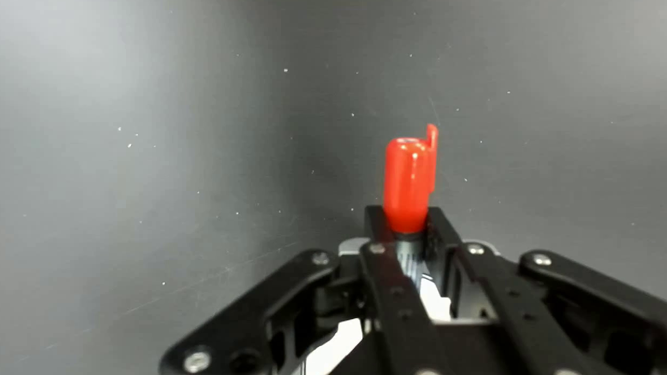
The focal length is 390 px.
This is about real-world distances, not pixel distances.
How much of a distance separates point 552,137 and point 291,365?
309mm

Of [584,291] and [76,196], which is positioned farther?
[76,196]

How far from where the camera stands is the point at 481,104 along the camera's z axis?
32.1 centimetres

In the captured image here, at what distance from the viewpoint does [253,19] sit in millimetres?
295

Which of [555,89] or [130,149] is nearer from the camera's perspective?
[130,149]

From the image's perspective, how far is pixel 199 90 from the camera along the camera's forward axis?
0.920 ft

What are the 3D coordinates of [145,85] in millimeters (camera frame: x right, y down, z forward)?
(-130, -70, 274)

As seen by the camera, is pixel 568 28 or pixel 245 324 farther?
pixel 568 28

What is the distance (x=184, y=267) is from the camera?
0.263m

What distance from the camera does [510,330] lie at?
0.085 meters

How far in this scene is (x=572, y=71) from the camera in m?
0.342

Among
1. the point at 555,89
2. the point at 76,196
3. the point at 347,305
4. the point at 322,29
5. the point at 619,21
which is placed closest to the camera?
the point at 347,305

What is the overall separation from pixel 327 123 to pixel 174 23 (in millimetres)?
130

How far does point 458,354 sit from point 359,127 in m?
0.228

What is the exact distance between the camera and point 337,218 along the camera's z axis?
28.6cm

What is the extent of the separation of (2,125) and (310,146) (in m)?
0.199

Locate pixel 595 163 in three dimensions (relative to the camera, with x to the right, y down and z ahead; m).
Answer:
(0.221, -0.020, 0.334)

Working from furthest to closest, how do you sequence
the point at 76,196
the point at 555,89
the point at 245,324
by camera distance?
the point at 555,89, the point at 76,196, the point at 245,324

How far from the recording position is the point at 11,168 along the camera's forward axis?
252 millimetres

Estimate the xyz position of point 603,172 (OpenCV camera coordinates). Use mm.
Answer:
(229, -12, 334)

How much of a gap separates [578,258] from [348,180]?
0.654 feet

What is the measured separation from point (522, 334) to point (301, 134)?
0.228m

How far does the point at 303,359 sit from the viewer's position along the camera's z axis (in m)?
0.113
